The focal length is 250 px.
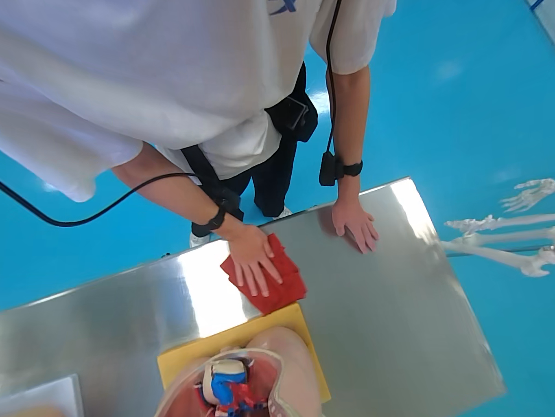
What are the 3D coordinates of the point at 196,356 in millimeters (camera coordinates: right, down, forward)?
(-181, 332, 557)

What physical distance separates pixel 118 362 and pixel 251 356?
769 mm

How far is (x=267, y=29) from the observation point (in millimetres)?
268

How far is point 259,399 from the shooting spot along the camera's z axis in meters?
0.410

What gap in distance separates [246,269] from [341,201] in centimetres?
28.7

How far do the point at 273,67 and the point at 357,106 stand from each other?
20.9 centimetres

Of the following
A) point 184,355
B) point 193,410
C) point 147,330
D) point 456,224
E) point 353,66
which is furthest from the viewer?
point 147,330

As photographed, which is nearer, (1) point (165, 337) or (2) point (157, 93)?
(2) point (157, 93)

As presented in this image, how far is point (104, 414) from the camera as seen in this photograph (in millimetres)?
796

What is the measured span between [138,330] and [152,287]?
262 mm

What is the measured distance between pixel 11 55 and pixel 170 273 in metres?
1.453

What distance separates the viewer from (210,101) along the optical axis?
1.052ft

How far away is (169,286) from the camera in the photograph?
141.3cm

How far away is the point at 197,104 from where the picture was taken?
0.317 meters

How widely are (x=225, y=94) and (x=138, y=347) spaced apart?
1146 mm

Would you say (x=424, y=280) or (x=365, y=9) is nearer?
(x=365, y=9)

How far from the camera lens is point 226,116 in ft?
1.153

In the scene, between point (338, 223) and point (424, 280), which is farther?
point (424, 280)

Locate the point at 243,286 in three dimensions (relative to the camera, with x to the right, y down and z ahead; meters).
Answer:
(-0.087, 0.198, 0.635)

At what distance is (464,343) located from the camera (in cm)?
64.4

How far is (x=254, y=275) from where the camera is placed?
62.4 centimetres

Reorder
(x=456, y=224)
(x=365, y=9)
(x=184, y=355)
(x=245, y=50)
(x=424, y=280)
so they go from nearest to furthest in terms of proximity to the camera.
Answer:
(x=245, y=50) → (x=365, y=9) → (x=184, y=355) → (x=456, y=224) → (x=424, y=280)

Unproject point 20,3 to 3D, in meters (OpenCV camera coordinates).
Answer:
(-0.175, -0.140, 0.170)
